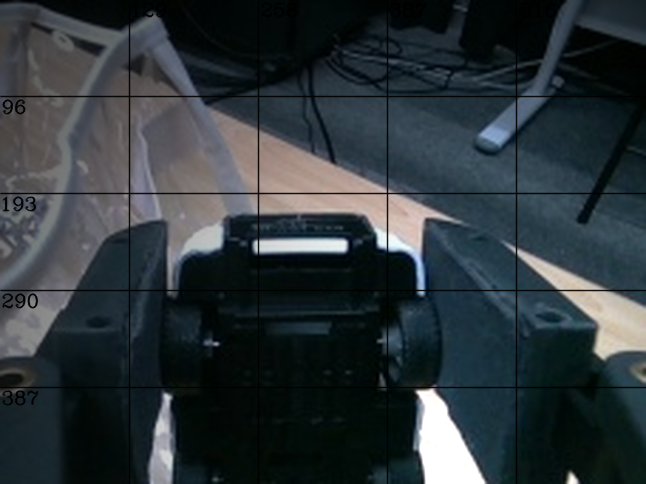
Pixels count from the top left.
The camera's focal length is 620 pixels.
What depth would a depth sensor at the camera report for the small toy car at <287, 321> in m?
0.09 m
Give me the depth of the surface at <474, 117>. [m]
1.82 m
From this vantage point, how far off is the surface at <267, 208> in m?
0.46 m
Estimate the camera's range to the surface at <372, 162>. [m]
1.61 m
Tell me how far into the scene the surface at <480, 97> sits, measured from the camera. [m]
1.91 m
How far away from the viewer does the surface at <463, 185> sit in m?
1.58 m
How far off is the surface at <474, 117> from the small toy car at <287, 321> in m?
1.82 m
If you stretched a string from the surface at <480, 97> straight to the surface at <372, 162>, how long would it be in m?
0.51 m
